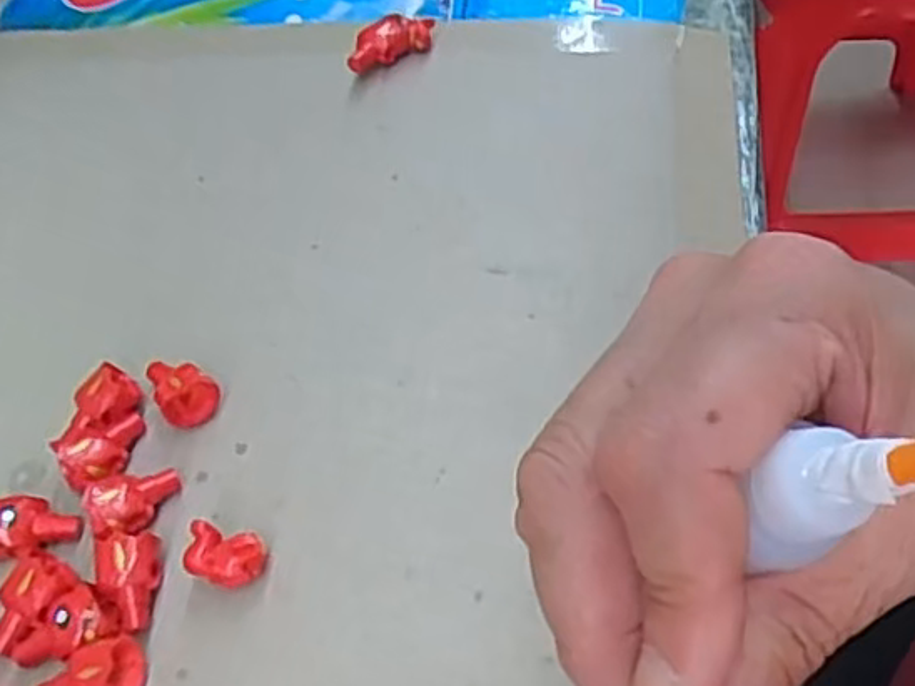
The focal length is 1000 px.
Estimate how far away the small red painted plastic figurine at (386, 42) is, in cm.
39.0
